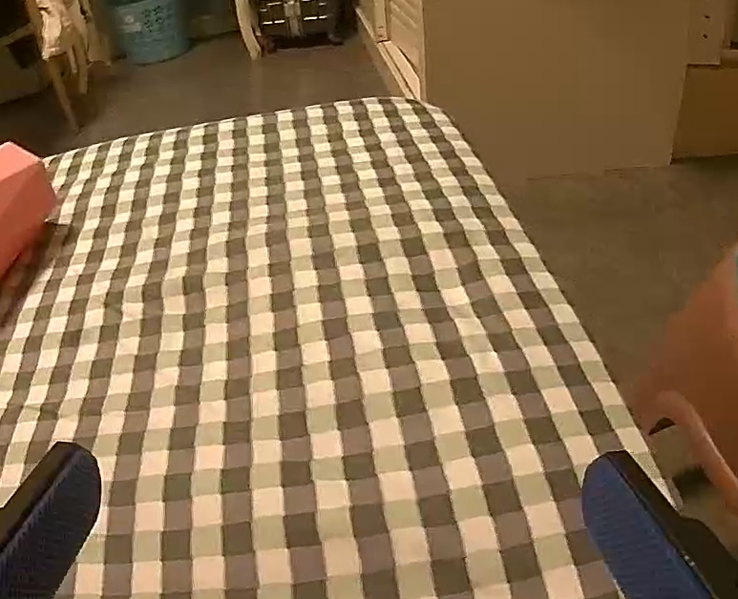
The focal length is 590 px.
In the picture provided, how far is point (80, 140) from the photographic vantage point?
5.323 ft

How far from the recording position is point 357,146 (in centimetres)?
32.3

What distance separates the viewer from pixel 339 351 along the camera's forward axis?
0.673 ft

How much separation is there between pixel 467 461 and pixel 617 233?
1032mm

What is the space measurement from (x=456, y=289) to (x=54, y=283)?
7.26 inches

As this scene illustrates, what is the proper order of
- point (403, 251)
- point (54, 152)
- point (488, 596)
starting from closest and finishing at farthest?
point (488, 596) → point (403, 251) → point (54, 152)

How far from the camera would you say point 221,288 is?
23.7 cm

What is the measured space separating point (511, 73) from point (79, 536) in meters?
1.12

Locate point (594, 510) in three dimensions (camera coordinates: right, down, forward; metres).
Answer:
(0.045, 0.042, 0.105)

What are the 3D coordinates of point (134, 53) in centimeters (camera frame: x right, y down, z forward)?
(-94.3, -99.2, 209.8)

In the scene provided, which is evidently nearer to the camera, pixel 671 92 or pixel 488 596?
pixel 488 596

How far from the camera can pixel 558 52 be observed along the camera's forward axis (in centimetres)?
103.1

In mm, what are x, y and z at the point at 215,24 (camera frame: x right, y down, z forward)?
(-635, -1151, 2214)

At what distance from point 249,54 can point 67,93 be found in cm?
71.3

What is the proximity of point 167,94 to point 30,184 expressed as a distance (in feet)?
5.78

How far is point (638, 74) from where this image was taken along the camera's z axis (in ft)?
3.55

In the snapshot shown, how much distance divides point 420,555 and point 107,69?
249.7 centimetres

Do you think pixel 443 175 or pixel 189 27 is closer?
pixel 443 175

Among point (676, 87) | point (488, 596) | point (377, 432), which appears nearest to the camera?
point (488, 596)

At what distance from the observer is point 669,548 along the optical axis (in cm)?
7.6

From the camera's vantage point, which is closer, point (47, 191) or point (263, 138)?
point (47, 191)

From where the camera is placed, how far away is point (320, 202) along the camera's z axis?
0.28 m

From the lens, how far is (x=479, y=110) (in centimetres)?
109.8
